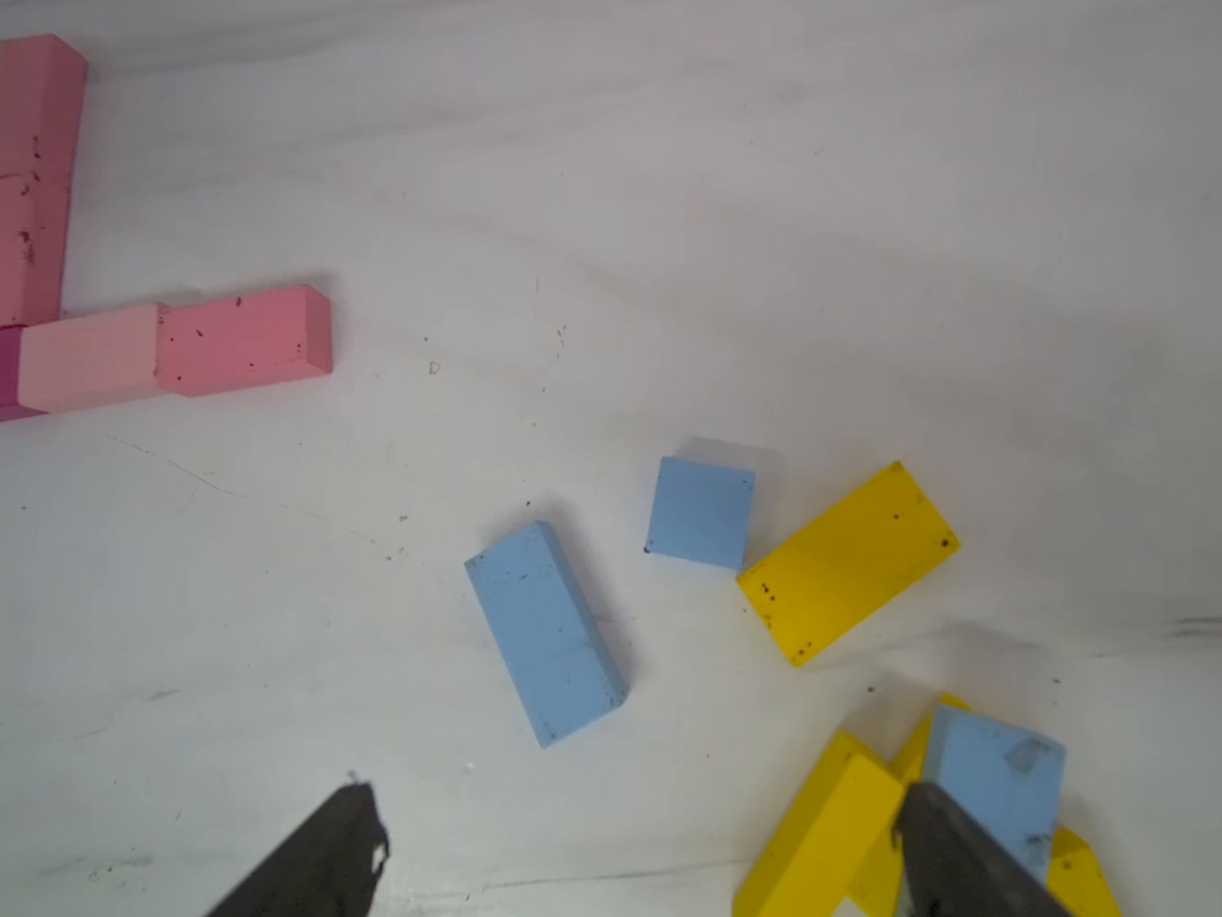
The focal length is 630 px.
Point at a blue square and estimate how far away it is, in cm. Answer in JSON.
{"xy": [699, 512], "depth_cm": 19.8}
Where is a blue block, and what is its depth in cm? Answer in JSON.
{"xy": [996, 776], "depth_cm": 16.2}
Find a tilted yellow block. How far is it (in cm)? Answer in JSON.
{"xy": [816, 855], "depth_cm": 16.5}
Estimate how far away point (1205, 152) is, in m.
0.21
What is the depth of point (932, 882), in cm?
8.7
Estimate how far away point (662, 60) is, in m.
0.24
